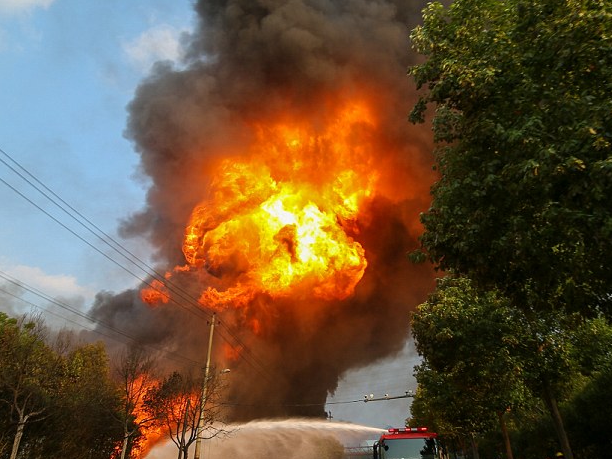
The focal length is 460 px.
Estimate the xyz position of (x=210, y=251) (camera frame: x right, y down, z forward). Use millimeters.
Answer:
(-11249, 2487, 55570)

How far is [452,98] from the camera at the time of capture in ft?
32.7

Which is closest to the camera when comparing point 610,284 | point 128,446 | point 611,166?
point 611,166

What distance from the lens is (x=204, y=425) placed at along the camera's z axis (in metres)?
37.9

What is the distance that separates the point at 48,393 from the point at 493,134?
21.7 m

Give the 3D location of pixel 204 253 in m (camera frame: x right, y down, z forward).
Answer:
(-12.20, 2.78, 56.75)

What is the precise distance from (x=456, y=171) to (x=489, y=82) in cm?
233

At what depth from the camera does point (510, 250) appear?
946 cm

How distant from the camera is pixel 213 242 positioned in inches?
2185

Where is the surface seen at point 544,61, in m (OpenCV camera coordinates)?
(4.92, -3.47, 8.91)

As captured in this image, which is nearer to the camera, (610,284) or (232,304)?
(610,284)

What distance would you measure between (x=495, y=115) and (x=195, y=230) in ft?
167

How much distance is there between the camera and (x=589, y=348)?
60.9 feet

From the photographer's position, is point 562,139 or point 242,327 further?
point 242,327

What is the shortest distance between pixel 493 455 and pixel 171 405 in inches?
1219

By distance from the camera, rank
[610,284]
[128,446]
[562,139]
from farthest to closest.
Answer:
[128,446] → [610,284] → [562,139]

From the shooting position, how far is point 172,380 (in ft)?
110

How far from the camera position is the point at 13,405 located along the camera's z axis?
1935cm

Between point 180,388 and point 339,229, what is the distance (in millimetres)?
27613

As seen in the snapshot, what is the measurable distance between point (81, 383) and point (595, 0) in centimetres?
3081

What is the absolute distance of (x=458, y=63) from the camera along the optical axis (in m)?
9.71

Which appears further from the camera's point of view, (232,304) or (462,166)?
(232,304)

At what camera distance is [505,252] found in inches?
382
